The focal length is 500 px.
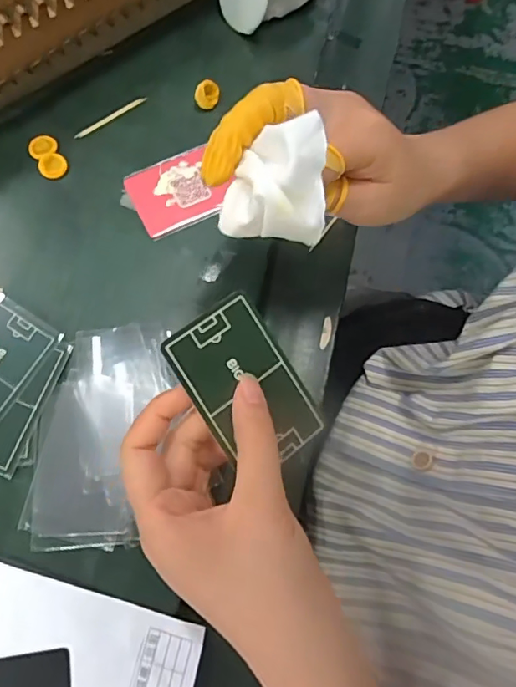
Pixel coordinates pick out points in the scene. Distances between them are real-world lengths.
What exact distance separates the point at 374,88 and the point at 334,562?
374 millimetres

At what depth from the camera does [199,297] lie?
1.143 feet

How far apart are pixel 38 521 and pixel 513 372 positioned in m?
0.279

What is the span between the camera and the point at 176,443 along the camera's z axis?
0.247m

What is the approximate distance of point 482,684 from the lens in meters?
0.270

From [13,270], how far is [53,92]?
6.07 inches

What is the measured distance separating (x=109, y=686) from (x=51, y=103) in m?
0.396

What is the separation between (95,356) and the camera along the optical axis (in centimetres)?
32.9

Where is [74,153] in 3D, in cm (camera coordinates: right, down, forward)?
(-14.4, -14.9, 35.5)

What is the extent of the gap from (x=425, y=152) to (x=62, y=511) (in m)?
0.297

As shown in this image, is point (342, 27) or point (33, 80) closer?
point (33, 80)

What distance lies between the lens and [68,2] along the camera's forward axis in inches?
12.10

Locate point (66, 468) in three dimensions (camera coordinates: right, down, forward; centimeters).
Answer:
(-12.3, 7.4, 31.0)

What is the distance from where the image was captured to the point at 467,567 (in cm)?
26.7

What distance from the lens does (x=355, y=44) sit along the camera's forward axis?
0.432 metres

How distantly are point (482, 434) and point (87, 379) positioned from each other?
0.783ft

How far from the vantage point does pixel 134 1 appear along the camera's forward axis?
339 mm

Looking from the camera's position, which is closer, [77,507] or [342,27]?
[77,507]

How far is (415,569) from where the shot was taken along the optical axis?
0.935ft

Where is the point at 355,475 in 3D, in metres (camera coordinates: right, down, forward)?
(0.058, 0.081, 0.359)
